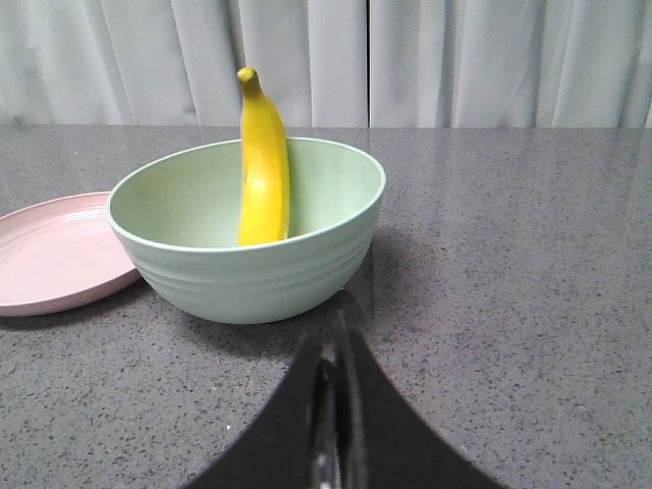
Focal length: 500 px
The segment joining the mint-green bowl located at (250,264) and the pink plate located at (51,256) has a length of 28.2 cm.
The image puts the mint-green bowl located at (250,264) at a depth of 28.6 cm.
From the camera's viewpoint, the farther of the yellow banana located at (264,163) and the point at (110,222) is the yellow banana located at (264,163).
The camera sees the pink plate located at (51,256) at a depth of 47.2 cm.
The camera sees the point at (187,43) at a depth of 76.3 cm.
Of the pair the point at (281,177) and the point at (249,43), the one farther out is the point at (249,43).
